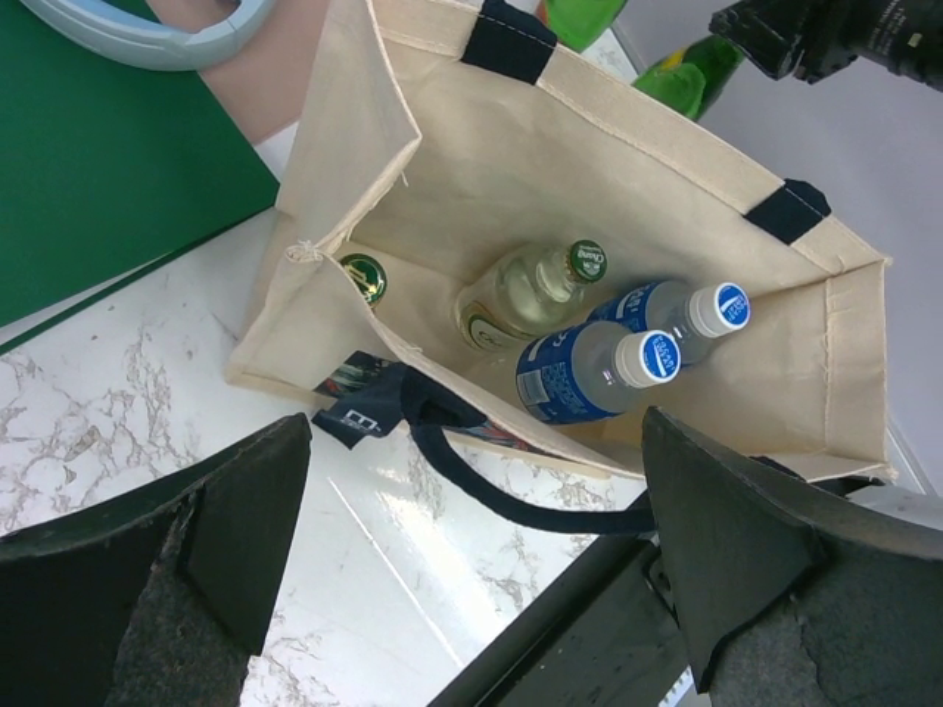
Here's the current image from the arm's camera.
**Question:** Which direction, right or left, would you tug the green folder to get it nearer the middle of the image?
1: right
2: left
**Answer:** 1: right

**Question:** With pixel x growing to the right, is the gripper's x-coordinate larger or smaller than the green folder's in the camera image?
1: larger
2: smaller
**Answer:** 1: larger

